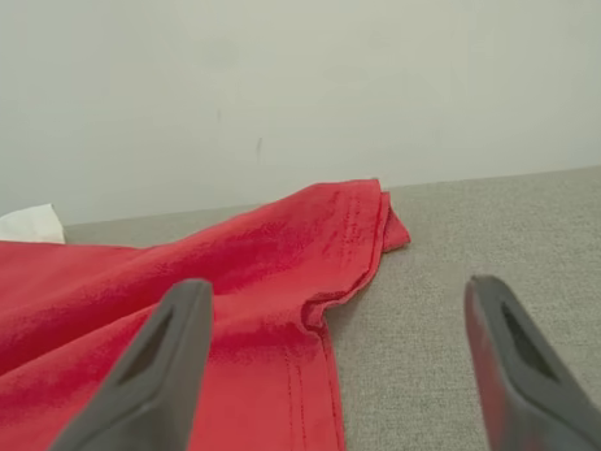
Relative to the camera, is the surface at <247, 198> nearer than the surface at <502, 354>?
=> No
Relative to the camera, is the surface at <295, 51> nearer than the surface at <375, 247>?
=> No
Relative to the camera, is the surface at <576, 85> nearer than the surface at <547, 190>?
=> No
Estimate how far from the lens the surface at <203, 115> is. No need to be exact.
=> 65cm
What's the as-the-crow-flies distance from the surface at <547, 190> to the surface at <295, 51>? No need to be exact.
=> 29cm
